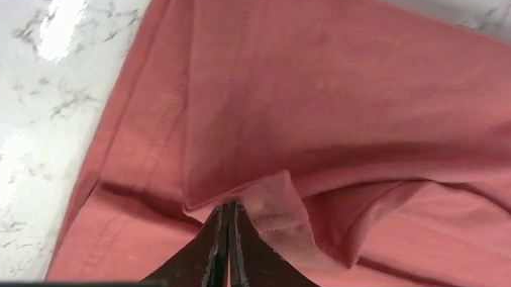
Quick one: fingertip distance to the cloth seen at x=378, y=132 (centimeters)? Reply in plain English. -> The cloth is located 7.0 cm from the end effector's fingertips.
